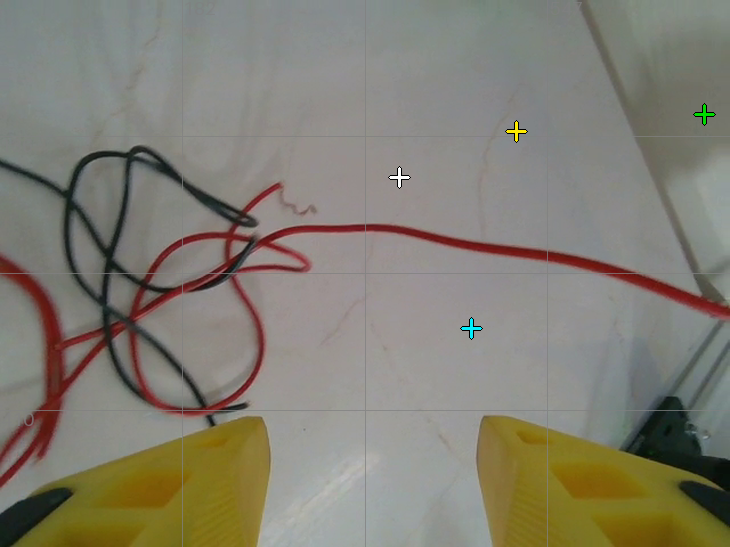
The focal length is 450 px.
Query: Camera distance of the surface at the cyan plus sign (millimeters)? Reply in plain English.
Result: About 332 mm from the camera.
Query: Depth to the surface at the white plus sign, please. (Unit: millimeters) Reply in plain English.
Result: Roughly 324 mm from the viewpoint.
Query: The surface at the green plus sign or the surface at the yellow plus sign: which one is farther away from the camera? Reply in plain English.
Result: I think the surface at the green plus sign.
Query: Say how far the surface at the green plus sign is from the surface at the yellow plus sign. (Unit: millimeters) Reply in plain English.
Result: roughly 292 mm
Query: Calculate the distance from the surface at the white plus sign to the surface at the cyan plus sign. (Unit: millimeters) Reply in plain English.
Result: Somewhere around 123 mm.
